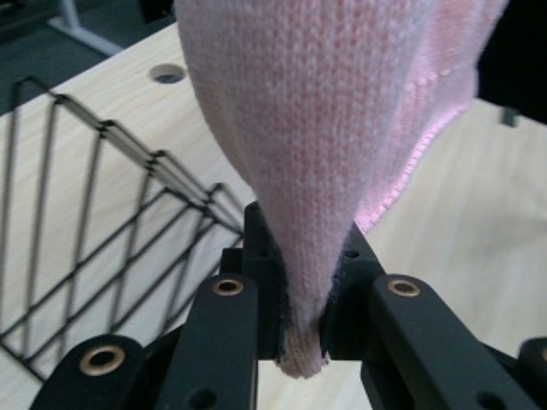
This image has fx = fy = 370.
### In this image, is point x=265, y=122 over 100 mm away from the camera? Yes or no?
No

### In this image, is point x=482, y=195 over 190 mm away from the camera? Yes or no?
Yes

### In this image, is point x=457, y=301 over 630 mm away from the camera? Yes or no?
No

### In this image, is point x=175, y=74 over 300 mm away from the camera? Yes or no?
Yes

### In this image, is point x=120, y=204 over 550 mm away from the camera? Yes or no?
No

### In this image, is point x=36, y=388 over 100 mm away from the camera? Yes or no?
Yes

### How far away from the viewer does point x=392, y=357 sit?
About 65 mm

